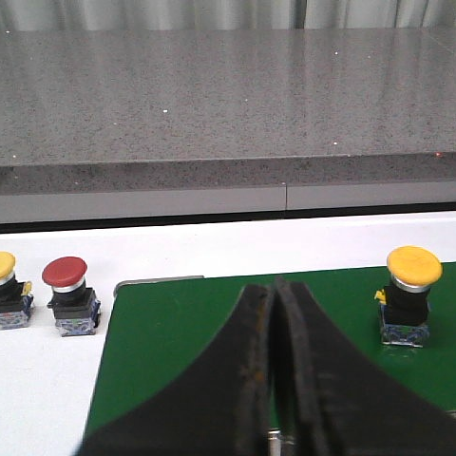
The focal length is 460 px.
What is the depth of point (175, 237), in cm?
59.2
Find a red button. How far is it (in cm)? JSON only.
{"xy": [65, 271], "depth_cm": 42.8}
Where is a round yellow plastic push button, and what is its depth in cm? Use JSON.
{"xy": [413, 265], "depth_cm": 34.6}
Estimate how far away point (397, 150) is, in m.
0.58
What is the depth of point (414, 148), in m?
0.59
